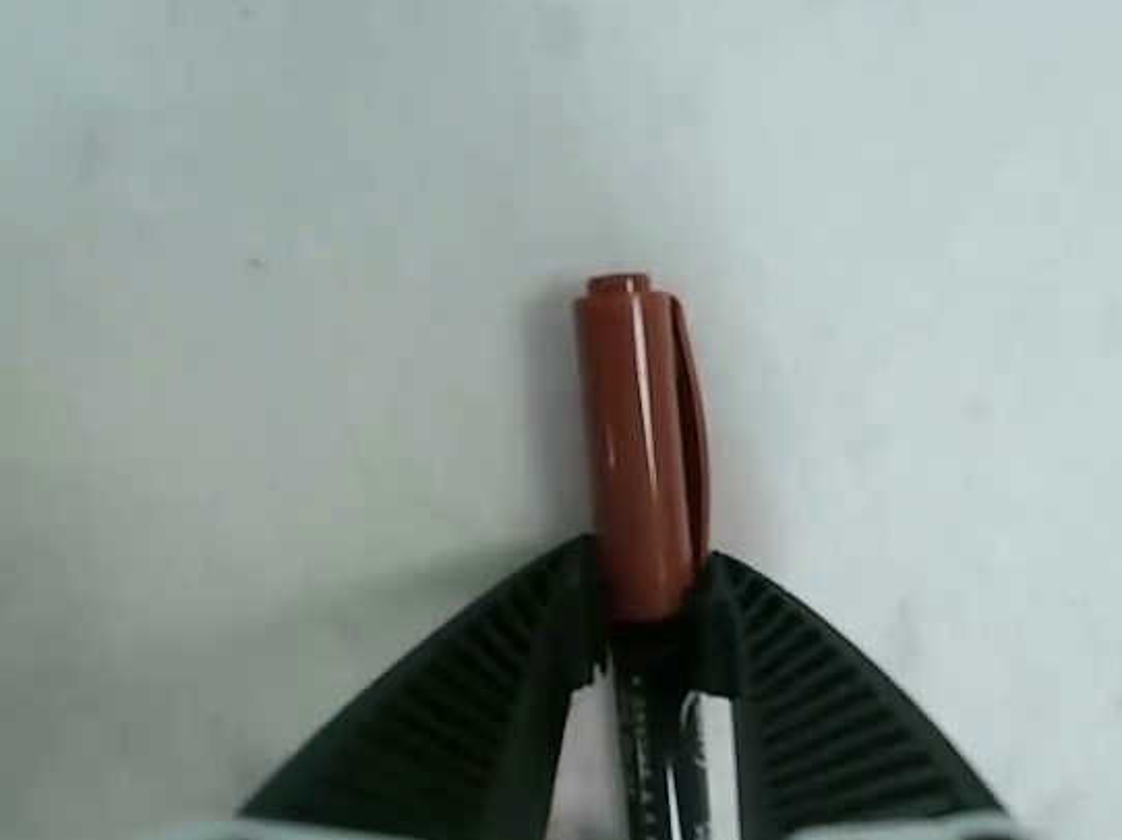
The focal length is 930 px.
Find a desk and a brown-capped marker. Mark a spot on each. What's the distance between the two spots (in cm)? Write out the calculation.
Desk: pixel (994, 238), depth ≈ 14.5 cm
Brown-capped marker: pixel (644, 427), depth ≈ 12.1 cm
Offset across the image ≈ 6.1 cm
Depth offset = 14.5 − 12.1 = 2.4 cm
Straight-line distance = √(offset across the image² + depth offset²) = √(6.1² + 2.4²) = 6.6 cm
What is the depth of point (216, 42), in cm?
13.3
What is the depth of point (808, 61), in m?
0.140
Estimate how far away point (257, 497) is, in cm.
14.1
